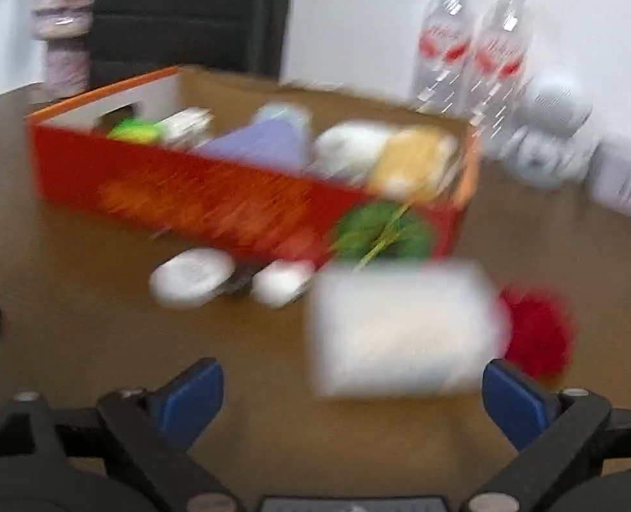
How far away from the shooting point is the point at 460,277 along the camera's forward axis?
237 millimetres

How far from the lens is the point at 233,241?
29.8 cm

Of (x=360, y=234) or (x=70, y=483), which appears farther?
(x=360, y=234)

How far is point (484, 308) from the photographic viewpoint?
217 mm

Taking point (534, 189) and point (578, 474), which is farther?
point (534, 189)

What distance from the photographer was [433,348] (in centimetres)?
20.7

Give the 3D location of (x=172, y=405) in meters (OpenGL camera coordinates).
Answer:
(-0.033, -0.034, -0.102)

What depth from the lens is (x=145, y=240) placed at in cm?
31.1

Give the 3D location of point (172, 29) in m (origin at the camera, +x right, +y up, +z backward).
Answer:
(-0.174, 0.266, -0.507)

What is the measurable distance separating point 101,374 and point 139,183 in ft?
0.447

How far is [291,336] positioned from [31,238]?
20.2cm

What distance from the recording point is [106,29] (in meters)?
0.529

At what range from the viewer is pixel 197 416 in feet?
0.376

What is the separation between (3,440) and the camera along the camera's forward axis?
7.1 cm

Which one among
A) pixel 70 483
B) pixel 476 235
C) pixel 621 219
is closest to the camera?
pixel 70 483

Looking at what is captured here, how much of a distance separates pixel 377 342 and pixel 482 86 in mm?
399

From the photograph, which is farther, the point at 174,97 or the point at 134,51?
the point at 134,51

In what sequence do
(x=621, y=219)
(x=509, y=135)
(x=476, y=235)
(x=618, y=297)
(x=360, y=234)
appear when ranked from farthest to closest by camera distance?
(x=509, y=135), (x=621, y=219), (x=476, y=235), (x=618, y=297), (x=360, y=234)

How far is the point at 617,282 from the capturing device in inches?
12.98

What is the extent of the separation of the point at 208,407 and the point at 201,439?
7.9 cm

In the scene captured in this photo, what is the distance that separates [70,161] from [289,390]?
22.8 cm

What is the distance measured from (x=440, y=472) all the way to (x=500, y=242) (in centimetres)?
23.2

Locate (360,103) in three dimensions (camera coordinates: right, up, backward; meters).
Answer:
(0.042, 0.146, -0.441)
